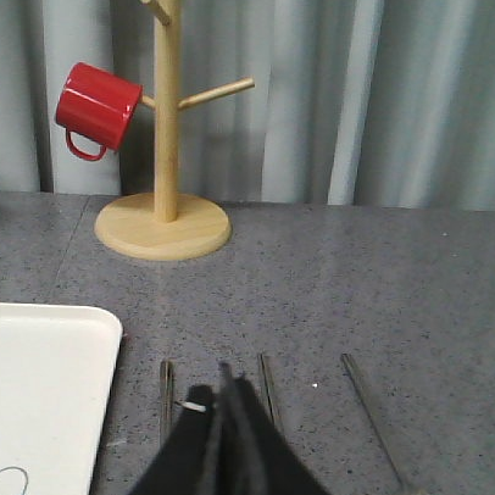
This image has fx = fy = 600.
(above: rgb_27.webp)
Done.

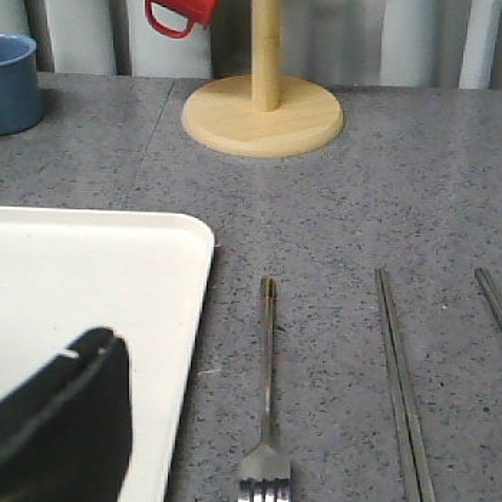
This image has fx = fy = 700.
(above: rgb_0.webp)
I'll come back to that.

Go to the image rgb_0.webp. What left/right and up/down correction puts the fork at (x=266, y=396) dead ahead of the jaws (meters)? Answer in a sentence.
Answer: In the plane perpendicular to the gripper's axis, the tool must move to align with the fork at (x=266, y=396) by 0.031 meters left and 0.174 meters down.
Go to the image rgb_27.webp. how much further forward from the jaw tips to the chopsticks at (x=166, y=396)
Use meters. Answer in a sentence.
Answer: Along where the gripper points, the separation between its tips and the chopsticks at (x=166, y=396) is 0.277 meters.
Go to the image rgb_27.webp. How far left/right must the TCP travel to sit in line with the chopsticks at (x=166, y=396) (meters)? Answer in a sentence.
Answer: Laterally, the chopsticks at (x=166, y=396) lie away from the gripper tips by 0.038 meters left.
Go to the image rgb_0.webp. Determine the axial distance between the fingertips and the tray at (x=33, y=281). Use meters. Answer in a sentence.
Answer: Counting only the direction the gripper points, the tray at (x=33, y=281) is ahead of the jaw tips by 0.301 meters.
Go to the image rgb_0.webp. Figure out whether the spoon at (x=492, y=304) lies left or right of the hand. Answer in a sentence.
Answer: To line up with the spoon at (x=492, y=304), the gripper must shift right.
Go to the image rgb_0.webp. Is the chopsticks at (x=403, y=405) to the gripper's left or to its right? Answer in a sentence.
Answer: The lateral correction needed for the chopsticks at (x=403, y=405) is to the right.
